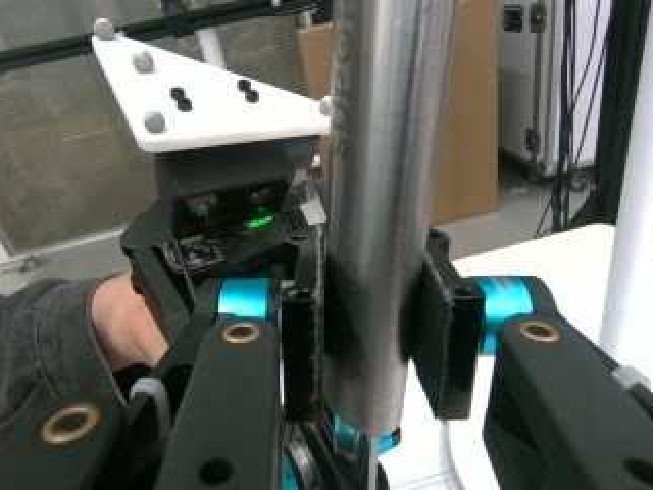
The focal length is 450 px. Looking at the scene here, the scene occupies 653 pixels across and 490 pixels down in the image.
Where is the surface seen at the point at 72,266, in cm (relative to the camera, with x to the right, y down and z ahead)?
(-134.6, 11.4, 230.6)

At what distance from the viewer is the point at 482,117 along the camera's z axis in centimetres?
175.0

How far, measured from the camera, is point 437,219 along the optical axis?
6.282 ft

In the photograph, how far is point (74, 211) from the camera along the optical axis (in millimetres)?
2428

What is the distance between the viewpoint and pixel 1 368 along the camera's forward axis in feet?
0.800

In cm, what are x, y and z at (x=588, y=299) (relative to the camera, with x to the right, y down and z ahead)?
(28.2, 5.8, 48.2)

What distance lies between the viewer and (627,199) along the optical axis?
0.765 feet

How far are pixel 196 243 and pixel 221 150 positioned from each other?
0.038 metres

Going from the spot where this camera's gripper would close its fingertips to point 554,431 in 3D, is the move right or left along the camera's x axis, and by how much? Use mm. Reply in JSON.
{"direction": "right", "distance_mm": 20}

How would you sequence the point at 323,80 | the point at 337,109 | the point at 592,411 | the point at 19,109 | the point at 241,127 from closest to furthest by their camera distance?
the point at 592,411
the point at 337,109
the point at 241,127
the point at 323,80
the point at 19,109

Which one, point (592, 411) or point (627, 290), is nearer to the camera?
point (592, 411)

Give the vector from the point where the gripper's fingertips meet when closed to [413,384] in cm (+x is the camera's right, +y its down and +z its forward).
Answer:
(7.7, 12.8, 31.4)

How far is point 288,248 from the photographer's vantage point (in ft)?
0.547

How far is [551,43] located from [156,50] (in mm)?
1971

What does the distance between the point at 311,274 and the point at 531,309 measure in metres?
0.040

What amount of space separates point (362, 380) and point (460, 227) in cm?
188.1

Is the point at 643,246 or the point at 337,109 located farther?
the point at 643,246

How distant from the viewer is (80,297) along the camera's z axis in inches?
9.34

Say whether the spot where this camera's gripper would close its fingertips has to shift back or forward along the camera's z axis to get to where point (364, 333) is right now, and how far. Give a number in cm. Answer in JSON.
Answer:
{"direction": "back", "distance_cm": 2.3}

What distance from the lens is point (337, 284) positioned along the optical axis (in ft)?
0.291

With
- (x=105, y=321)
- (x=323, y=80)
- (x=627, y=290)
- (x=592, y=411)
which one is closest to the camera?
(x=592, y=411)

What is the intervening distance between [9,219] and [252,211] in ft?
9.269

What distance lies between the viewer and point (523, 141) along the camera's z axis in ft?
6.744

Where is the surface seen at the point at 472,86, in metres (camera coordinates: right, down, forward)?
(0.553, -0.601, 1.691)

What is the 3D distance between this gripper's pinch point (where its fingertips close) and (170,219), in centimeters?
7.7

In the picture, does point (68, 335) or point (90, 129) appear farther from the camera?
point (90, 129)

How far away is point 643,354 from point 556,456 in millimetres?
447
